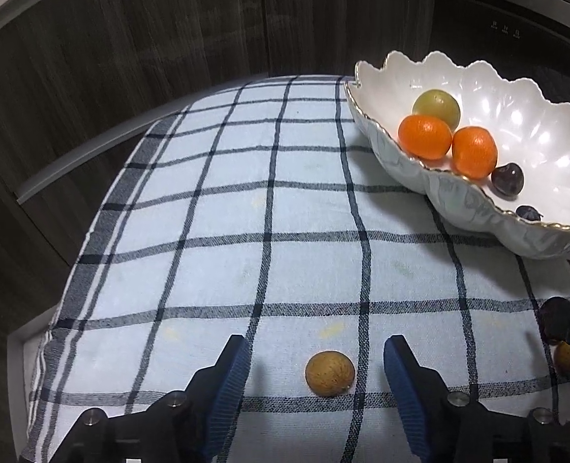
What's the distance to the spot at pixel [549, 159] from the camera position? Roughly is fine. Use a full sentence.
By my estimate, the spot at pixel [549, 159] is 229 millimetres from the camera.
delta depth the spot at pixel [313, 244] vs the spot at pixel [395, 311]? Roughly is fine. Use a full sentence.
From the camera, the spot at pixel [313, 244] is more distant than the spot at pixel [395, 311] by 36 millimetres.
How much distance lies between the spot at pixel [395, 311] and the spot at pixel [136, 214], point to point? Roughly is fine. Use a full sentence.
The spot at pixel [395, 311] and the spot at pixel [136, 214] sit about 207 millimetres from each other.
